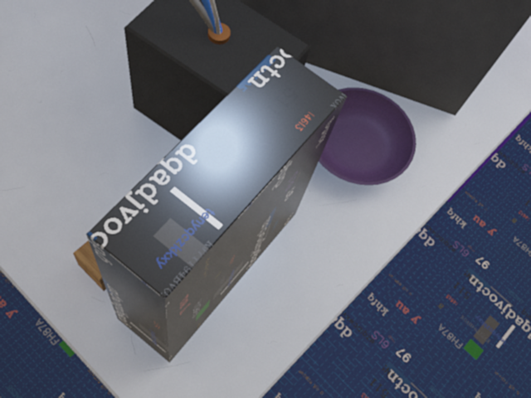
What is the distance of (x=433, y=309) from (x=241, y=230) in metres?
1.233

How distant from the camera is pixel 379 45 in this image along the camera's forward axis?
59.9 centimetres

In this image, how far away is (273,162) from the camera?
37.7 cm

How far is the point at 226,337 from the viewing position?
0.529m

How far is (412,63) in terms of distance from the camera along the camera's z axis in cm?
60.6

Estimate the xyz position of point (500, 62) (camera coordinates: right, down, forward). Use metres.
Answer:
(0.258, -0.150, 0.690)

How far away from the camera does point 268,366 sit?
0.524 meters

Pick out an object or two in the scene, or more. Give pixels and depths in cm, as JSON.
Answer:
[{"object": "bowl", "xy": [369, 139], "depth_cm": 62.3}]

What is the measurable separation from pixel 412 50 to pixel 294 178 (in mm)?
226

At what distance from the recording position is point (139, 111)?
0.604 meters

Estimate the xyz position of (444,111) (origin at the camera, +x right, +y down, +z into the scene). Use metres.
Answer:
(0.185, -0.091, 0.652)

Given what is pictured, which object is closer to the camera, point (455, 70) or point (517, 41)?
point (455, 70)

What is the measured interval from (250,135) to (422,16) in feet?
0.831

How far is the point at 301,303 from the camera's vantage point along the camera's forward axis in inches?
21.63

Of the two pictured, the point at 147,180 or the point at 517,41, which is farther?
the point at 517,41

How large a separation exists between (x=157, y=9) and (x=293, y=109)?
182 millimetres

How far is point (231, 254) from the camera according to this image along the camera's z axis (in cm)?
42.2

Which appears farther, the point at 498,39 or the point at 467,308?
the point at 467,308
